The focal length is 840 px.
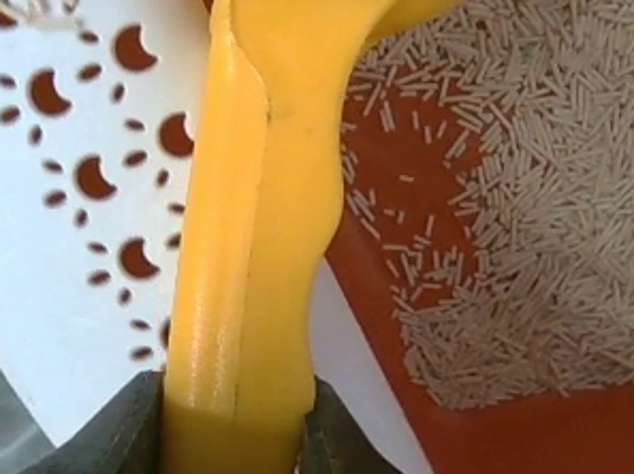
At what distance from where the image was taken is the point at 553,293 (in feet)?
0.766

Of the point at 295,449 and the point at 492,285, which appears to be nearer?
the point at 295,449

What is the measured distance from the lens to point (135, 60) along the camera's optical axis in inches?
5.60

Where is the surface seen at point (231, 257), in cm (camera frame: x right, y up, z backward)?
(-1.3, -0.3, -12.2)

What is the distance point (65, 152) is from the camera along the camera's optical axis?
0.144 metres

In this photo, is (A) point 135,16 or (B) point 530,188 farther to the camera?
(B) point 530,188

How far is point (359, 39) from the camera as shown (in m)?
0.128

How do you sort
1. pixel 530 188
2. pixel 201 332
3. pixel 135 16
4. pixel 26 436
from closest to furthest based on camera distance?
pixel 201 332, pixel 135 16, pixel 530 188, pixel 26 436

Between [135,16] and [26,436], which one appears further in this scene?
[26,436]

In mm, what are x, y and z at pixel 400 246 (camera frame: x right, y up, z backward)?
(23, -3, -235)

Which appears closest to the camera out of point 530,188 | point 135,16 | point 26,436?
point 135,16

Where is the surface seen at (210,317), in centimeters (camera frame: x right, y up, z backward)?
(-1.6, -1.2, -12.1)

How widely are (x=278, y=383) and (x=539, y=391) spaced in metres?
0.139

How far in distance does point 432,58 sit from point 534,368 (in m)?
0.091

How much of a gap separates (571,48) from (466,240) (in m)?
0.055

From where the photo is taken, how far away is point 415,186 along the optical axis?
0.753 ft

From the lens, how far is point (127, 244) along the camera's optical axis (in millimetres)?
147

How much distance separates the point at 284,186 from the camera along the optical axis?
0.125 metres

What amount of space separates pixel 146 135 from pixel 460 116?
0.103m

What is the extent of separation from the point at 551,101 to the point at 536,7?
0.023m

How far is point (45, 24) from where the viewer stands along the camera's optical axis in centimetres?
14.1

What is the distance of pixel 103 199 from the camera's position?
0.146 meters

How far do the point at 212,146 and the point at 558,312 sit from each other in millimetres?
141
